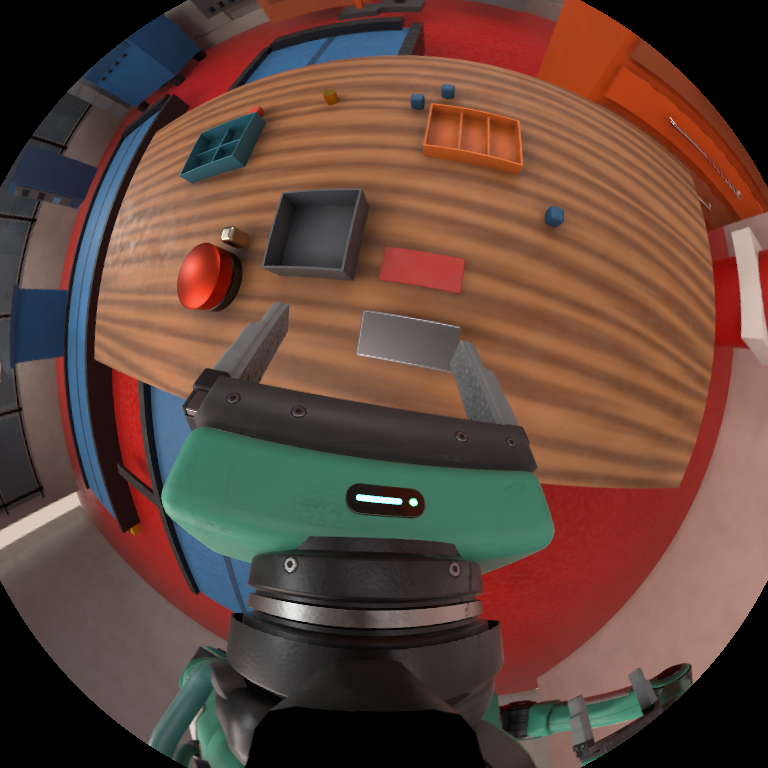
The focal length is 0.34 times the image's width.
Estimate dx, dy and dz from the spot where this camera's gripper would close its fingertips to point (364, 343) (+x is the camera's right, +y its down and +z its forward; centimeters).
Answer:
(-1.6, -1.5, 13.4)

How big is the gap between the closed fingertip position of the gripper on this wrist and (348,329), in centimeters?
19.5

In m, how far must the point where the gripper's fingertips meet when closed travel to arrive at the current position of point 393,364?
0.184

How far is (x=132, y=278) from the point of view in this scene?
1.326 ft

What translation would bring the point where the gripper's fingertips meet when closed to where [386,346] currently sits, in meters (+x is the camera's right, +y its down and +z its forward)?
(0.009, -0.011, 0.131)

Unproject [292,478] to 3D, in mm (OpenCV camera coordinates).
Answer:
(-21, 22, 55)

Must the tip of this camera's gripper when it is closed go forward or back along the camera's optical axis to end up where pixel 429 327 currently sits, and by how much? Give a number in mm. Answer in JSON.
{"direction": "forward", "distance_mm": 121}

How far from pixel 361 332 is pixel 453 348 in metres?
0.106

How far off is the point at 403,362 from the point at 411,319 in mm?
50

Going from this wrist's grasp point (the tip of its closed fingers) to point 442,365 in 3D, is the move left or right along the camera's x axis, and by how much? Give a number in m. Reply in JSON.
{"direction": "right", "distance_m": 0.072}

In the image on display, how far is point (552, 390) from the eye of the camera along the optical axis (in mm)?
317

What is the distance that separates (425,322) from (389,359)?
5.9 cm

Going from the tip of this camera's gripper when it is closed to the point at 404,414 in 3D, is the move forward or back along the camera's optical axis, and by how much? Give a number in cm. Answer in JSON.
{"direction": "back", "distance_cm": 8.1}

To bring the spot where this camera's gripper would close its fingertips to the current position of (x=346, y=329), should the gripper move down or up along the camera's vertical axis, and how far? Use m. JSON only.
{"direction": "up", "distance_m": 0.043}

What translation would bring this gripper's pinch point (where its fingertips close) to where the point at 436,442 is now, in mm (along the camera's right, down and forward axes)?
(22, 49, -87)

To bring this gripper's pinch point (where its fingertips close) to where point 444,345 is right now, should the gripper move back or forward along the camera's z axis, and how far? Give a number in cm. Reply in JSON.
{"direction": "forward", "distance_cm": 12.2}

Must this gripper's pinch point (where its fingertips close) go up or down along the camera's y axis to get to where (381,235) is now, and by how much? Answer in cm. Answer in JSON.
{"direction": "up", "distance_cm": 17.5}

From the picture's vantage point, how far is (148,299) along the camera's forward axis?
40.0cm

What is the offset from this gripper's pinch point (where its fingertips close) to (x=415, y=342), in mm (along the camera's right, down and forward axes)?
(41, -15, 126)

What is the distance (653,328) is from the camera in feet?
0.883
